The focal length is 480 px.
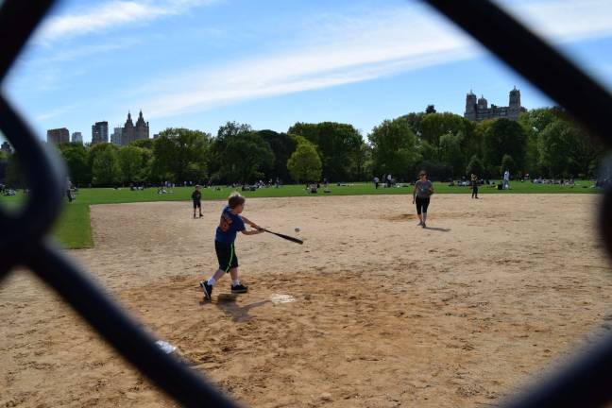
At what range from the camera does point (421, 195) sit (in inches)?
718

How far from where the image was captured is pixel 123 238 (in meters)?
17.0

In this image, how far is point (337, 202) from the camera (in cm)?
3541

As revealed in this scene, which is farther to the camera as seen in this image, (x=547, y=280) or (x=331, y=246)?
(x=331, y=246)

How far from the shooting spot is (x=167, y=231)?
61.8 feet

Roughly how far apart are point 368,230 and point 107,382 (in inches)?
517

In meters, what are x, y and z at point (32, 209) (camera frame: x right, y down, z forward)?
(-0.48, 0.01, 0.84)

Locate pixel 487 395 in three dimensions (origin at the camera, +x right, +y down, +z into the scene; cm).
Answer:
(171, 180, 454)

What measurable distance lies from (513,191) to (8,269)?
47564 mm

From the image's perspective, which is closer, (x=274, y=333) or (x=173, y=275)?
(x=274, y=333)

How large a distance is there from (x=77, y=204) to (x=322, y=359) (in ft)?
133

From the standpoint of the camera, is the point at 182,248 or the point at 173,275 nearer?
the point at 173,275

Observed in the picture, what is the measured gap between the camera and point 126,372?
207 inches

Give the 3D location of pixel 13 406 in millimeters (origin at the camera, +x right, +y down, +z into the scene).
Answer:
(-2746, 1903, 4543)

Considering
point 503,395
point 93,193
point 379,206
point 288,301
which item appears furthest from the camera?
point 93,193

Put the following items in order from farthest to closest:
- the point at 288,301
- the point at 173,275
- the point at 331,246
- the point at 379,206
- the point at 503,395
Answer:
the point at 379,206 > the point at 331,246 > the point at 173,275 > the point at 288,301 > the point at 503,395

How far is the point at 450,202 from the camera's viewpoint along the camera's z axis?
103 feet

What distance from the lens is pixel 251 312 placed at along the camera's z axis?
24.4ft

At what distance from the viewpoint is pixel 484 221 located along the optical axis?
1945cm

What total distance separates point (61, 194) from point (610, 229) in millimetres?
932

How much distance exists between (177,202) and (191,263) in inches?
1177

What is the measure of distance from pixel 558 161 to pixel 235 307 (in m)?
69.9

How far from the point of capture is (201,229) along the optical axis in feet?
63.4
